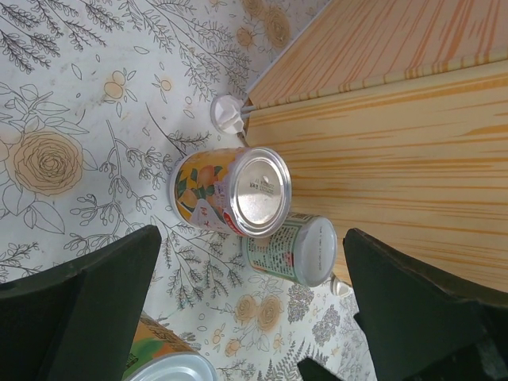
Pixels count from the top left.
how far in front of the tool tip is the can seen at (232, 190), along the approach
Tell me briefly.
Answer: Looks like 2 in.
left or right of the jaws: the can seen at (232, 190)
Tell me briefly.
Answer: Easy: left.
